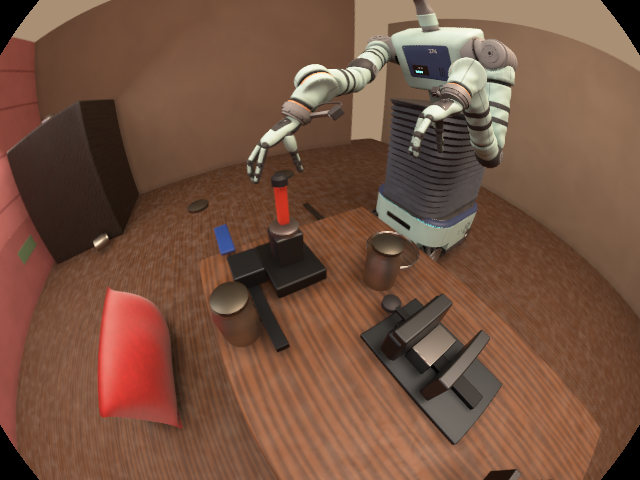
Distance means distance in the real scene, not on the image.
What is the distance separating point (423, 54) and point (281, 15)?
1.792 metres

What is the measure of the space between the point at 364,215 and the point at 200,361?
0.778 m

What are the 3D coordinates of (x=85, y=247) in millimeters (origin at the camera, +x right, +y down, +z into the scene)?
(-1651, 53, 939)

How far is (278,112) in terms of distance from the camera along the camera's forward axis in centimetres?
190.0

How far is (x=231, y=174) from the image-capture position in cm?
176.9

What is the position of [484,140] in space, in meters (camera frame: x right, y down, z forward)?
(0.405, -0.245, 0.405)

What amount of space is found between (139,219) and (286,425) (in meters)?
1.644

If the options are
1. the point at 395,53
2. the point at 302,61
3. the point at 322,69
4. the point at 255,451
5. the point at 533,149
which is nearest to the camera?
the point at 322,69

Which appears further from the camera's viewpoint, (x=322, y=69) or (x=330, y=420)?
(x=322, y=69)

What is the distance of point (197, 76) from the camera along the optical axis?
131.9 cm

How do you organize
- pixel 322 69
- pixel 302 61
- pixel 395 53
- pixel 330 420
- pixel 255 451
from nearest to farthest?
1. pixel 330 420
2. pixel 322 69
3. pixel 255 451
4. pixel 395 53
5. pixel 302 61

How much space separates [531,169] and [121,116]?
3.471m

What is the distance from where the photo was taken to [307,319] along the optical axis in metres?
0.484

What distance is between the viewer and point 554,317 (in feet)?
1.956

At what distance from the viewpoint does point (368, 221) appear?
795 millimetres

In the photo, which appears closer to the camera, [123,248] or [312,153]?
[123,248]

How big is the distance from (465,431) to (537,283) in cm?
105.3

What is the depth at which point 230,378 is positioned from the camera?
363mm

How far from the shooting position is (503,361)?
347 mm

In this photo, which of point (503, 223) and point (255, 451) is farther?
point (503, 223)

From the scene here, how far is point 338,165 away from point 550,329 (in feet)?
6.289

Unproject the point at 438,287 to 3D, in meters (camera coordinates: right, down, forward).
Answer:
(0.328, 0.131, 0.547)

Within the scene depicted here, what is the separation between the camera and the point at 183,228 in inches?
45.05
